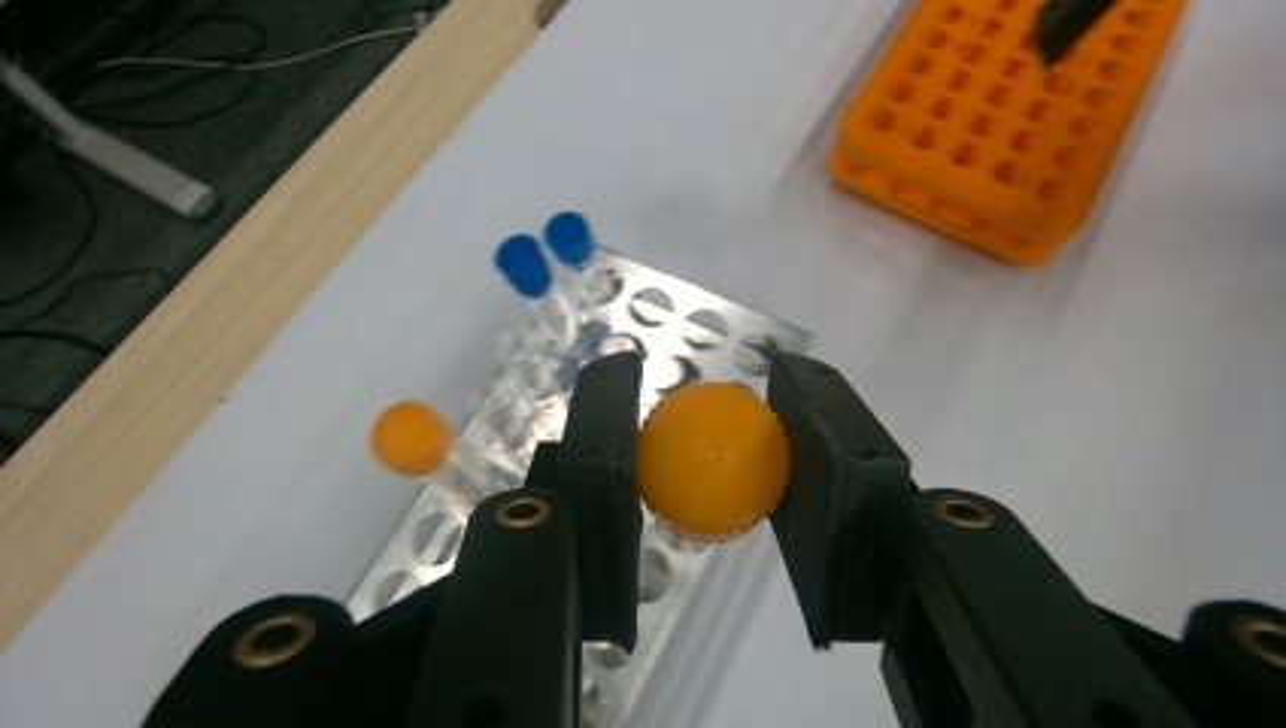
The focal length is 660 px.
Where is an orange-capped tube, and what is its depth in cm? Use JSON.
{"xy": [714, 459], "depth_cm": 8.8}
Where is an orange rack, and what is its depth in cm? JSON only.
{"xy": [1014, 122], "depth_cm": 32.8}
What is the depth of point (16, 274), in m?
1.22
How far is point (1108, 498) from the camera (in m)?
0.30
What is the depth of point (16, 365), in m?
1.14
